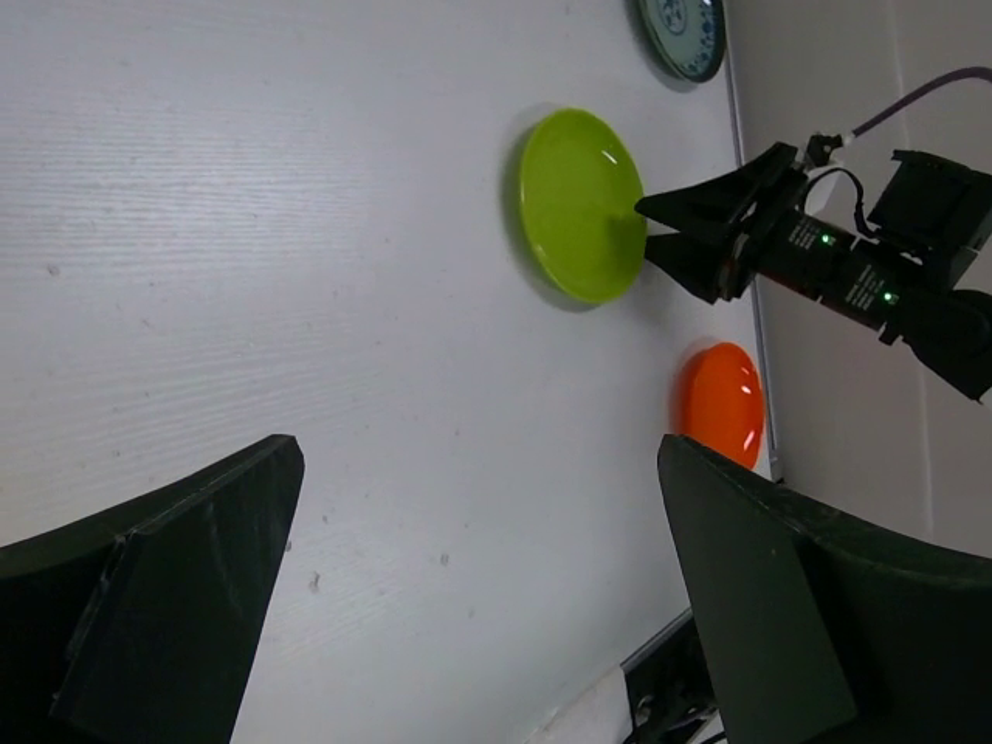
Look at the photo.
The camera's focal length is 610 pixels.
How distant is the green plate @ column 582, row 203 from the gripper fingertips? In millimeters, please. Roughly is fine. Leave out the unit. 380
